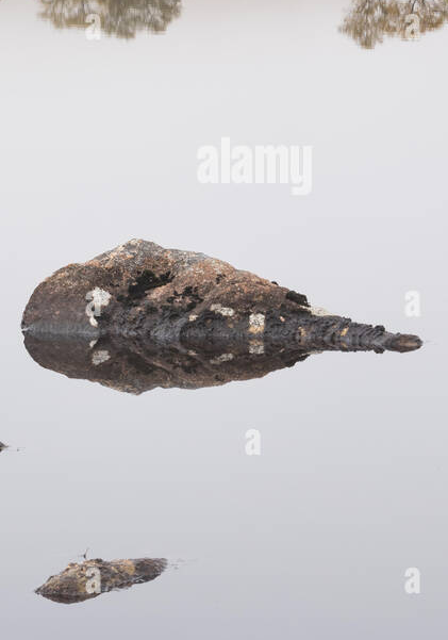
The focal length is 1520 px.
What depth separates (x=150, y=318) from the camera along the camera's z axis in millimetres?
10505

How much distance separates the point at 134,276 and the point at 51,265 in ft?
3.44

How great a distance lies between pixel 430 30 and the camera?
25.1 metres

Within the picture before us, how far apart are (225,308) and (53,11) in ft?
59.3

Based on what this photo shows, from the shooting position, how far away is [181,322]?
1044cm

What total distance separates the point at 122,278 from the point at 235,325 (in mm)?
946

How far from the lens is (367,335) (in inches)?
401

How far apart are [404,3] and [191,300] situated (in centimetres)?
1946

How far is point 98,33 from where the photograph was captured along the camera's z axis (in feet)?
79.9

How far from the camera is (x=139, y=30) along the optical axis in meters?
24.9

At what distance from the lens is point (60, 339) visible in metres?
10.4

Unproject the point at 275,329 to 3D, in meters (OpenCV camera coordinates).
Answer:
(0.34, 0.06, 10.30)

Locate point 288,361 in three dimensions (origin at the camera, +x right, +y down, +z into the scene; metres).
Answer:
(0.42, 0.27, 9.96)

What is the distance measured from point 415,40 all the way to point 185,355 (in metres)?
14.7

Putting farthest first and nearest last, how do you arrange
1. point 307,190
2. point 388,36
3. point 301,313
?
point 388,36 > point 307,190 > point 301,313

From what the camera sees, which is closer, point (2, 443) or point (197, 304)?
point (2, 443)

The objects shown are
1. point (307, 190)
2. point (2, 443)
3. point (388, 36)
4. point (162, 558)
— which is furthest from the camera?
point (388, 36)

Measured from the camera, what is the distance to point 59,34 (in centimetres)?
2429

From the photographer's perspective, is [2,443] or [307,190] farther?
[307,190]

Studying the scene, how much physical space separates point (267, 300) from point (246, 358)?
21.2 inches

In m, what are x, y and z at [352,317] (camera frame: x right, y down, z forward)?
(0.89, -0.01, 10.54)

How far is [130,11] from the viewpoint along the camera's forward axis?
27395mm

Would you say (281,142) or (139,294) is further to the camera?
(281,142)
